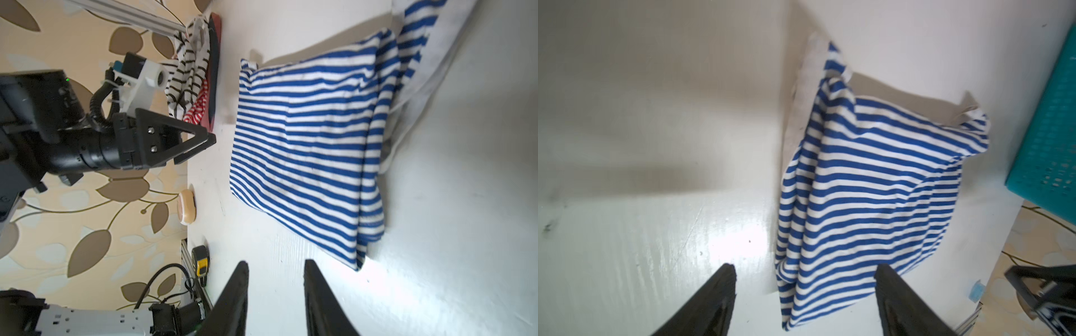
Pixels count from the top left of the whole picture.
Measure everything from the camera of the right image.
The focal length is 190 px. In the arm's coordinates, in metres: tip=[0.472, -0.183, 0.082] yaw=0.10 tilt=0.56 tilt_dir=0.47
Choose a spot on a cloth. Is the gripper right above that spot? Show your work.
Cloth: pixel (866, 186)
Going straight down, the gripper lands at: (767, 218)
Gap right in the picture ≈ 0.079 m
Gap up in the picture ≈ 0.017 m
Picture right, in the arm's axes = (cos(yaw), sin(yaw)) = (cos(0.10), sin(0.10)) = (0.995, 0.100)
Picture up, in the arm's axes = (-sin(yaw), cos(yaw)) = (-0.100, 0.995)
Move = gap right * picture right + gap up * picture up = 0.079 * (0.995, 0.100) + 0.017 * (-0.100, 0.995) = (0.077, 0.025) m
New position = tip + move = (0.472, -0.183) + (0.077, 0.025) = (0.549, -0.158) m
Length of the move = sqrt(0.077^2 + 0.025^2) = 0.081 m
Lined up (within 0.02 m)? 0.081 >= 0.02, so no
